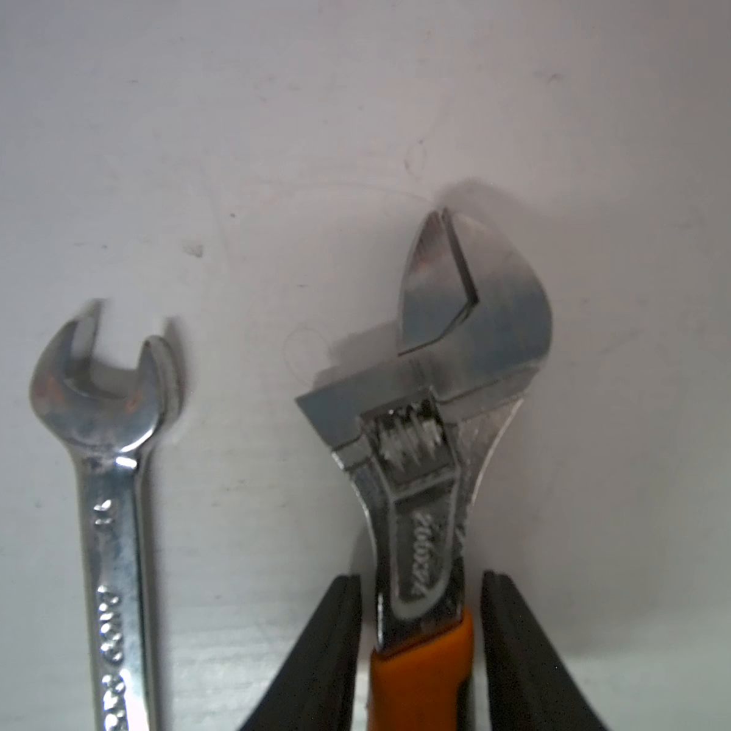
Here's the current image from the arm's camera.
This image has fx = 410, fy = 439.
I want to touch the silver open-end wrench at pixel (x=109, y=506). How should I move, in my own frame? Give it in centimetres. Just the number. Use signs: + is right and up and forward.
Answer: [-6.8, 2.1, 0.5]
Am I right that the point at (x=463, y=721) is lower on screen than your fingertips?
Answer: yes
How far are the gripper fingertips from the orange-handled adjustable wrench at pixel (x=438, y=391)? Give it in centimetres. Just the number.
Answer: 4.8
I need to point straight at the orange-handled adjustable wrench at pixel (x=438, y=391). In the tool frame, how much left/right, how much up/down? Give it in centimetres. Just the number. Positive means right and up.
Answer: [0.4, 4.8]
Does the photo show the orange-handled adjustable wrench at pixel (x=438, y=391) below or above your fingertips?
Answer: above
